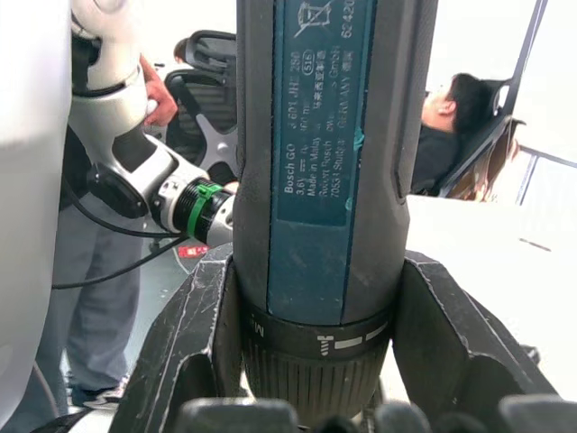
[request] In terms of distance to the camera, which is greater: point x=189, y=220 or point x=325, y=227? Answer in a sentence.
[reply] Point x=189, y=220, it's more distant.
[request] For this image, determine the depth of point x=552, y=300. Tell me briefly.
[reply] Maybe 0.403 m.
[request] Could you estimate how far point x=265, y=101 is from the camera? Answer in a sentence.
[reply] It's about 0.062 m away.
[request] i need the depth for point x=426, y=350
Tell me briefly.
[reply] Approximately 0.069 m.
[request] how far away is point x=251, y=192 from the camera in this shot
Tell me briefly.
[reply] Roughly 0.068 m.
